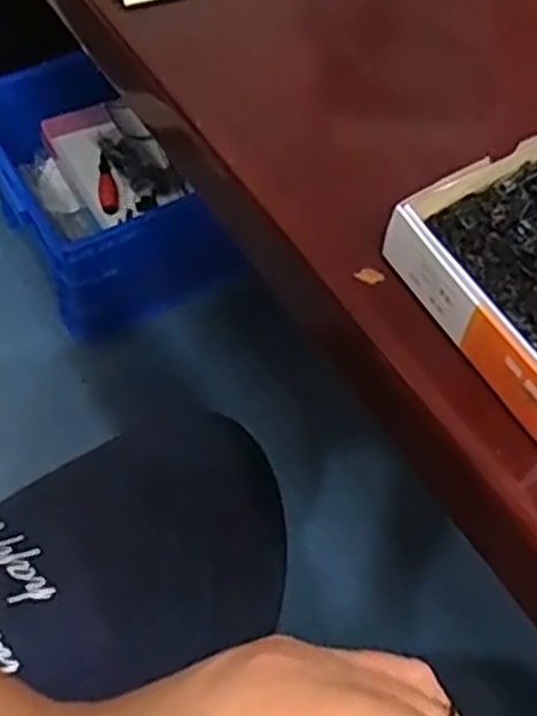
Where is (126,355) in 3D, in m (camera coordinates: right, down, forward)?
(-0.189, -0.004, 1.148)

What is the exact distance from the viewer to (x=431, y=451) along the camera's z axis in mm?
1027

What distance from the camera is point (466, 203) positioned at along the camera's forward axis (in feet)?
1.082

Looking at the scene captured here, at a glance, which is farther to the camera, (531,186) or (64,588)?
(64,588)

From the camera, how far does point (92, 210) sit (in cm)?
109.1

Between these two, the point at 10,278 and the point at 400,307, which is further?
the point at 10,278

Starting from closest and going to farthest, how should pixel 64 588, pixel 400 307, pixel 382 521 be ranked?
pixel 400 307 → pixel 64 588 → pixel 382 521

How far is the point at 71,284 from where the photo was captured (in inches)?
40.12

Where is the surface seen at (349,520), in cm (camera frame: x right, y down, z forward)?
(9.9, 19.6, 105.8)

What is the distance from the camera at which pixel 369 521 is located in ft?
3.446

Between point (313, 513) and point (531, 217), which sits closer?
point (531, 217)

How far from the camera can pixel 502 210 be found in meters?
0.329

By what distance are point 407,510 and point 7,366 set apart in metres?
0.540

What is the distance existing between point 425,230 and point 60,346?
880mm

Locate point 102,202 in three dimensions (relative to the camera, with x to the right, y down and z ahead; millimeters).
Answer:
(-210, -197, 1079)

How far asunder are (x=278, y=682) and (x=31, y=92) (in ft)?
3.319

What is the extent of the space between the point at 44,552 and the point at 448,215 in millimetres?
298

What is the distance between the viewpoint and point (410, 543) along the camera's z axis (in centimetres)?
102.4

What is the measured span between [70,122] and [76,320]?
26.3cm

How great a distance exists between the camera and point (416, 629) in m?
0.994

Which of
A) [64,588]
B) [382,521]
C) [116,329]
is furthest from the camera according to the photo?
[116,329]

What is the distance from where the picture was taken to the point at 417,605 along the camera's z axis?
3.294 ft

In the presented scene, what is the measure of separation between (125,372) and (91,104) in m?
0.359
